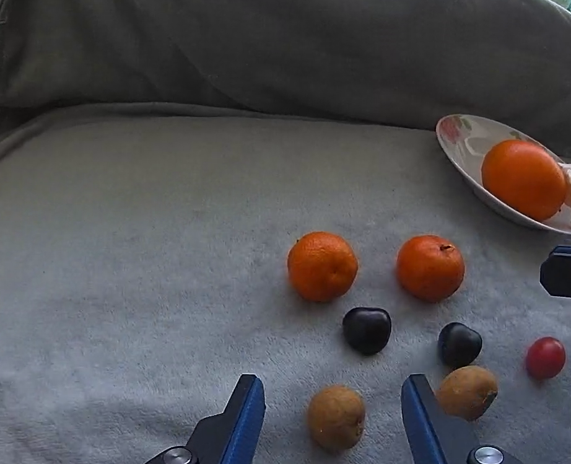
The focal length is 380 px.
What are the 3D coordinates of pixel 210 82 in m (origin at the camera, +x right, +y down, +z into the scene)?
(-0.069, -0.136, 0.322)

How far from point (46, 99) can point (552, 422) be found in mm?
459

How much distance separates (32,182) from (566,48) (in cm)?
53.5

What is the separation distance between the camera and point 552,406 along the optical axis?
157 mm

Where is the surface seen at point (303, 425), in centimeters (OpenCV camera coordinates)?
(0.6, 8.2, 14.8)

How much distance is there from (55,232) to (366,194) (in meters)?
0.221

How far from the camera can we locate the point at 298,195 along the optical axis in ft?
0.877

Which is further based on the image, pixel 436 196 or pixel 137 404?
pixel 436 196

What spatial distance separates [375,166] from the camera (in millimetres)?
308

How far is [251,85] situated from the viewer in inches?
12.93

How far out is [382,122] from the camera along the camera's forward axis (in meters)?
0.373

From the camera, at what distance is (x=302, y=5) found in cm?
26.9

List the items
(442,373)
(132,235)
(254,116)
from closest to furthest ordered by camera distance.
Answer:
(442,373), (132,235), (254,116)

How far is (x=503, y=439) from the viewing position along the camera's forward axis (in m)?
0.143

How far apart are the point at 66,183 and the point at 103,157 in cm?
3.9

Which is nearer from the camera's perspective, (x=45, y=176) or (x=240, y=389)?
(x=240, y=389)

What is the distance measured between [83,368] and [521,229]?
1.071ft

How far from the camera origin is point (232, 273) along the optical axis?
20.9 cm

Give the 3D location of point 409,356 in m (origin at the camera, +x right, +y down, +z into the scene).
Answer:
(0.063, 0.063, 0.179)

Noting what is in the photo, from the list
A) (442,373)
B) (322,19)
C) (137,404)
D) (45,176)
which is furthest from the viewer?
(322,19)

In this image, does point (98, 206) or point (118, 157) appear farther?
point (118, 157)

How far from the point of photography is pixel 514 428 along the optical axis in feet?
0.486

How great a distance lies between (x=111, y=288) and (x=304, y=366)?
112 mm
